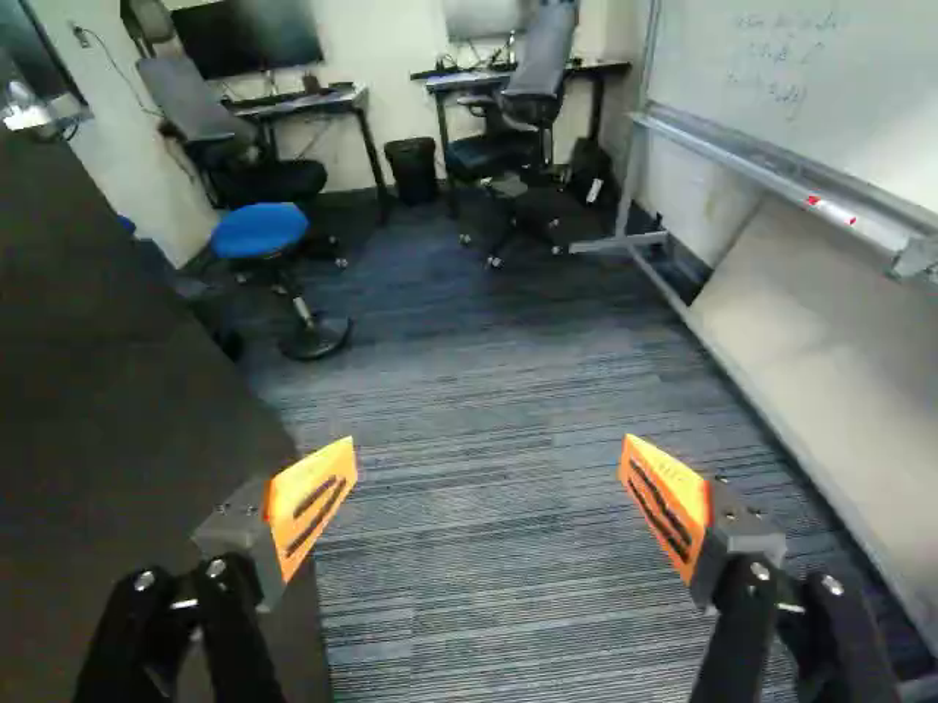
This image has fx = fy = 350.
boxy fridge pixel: Not in view
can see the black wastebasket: Y
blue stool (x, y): 263,229
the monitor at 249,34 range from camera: 2.05 meters
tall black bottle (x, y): Tall black bottle not found
